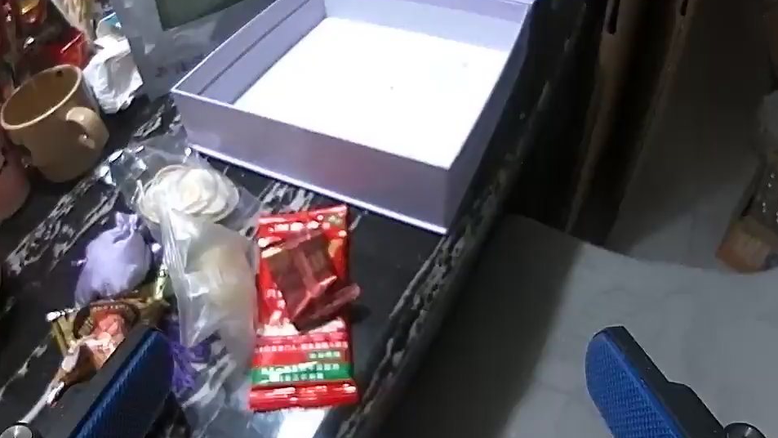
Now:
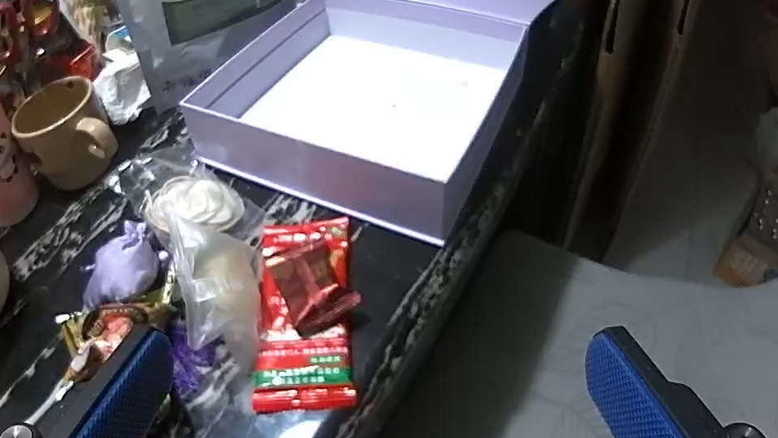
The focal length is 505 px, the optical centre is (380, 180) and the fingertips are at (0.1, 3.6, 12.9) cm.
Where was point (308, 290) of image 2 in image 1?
[306, 283]
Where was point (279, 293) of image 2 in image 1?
[276, 286]
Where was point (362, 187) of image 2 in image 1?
[360, 174]
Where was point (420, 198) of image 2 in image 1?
[421, 184]
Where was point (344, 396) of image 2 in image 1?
[345, 393]
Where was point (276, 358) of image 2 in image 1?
[273, 354]
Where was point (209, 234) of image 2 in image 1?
[202, 225]
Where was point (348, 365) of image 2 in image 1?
[348, 361]
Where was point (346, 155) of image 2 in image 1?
[344, 141]
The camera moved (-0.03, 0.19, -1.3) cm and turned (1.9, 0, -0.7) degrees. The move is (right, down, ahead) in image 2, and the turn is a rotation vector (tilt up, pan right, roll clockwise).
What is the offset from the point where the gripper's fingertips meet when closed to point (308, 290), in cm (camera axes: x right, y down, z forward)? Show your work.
Same point in image 1: (306, 283)
Lens distortion: too large to triangulate
Depth ≈ 28.7 cm
Right of the camera ≈ -4.2 cm
Down from the camera ≈ 6.4 cm
From the fingertips = (right, down, depth) - fingertips = (-4.2, 6.4, 28.7) - (0.1, 3.6, 12.9) = (-4.3, 2.8, 15.8) cm
Between the fingers? no
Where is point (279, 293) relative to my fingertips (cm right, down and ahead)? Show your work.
Same point in image 1: (276, 286)
Lens distortion: small
With the camera's turn undone = (276, 286) rotated by (-1.9, 0, 0.7) degrees = (274, 302)
Shift in y = 302 - 293 = 9 px, too small to triangulate
Depth ≈ 30.3 cm
Right of the camera ≈ -6.2 cm
Down from the camera ≈ 7.0 cm
From the fingertips = (right, down, depth) - fingertips = (-6.2, 7.0, 30.3) - (0.1, 3.6, 12.9) = (-6.3, 3.4, 17.4) cm
Between the fingers? no
